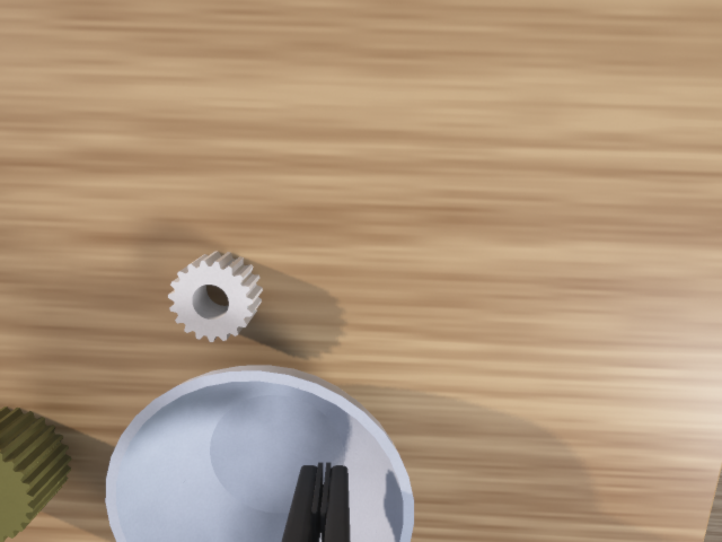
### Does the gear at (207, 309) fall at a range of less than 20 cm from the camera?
Yes

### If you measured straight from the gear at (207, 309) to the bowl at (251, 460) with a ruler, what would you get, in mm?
56 mm

